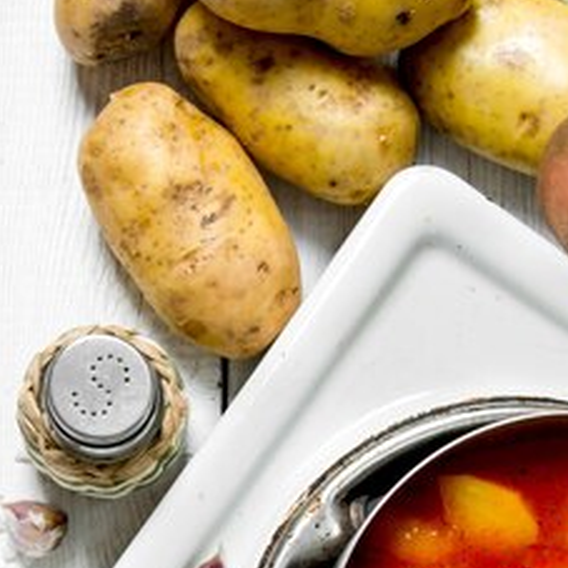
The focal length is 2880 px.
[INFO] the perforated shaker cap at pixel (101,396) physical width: 4.1 centimetres
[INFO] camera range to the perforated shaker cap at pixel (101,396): 101.1 centimetres
